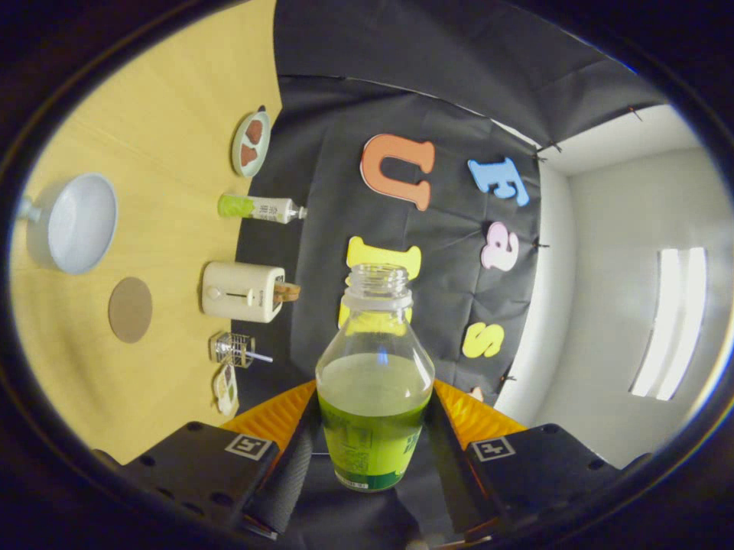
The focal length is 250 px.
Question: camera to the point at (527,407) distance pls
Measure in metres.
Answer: ~1.155 m

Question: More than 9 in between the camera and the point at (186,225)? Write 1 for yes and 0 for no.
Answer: 1

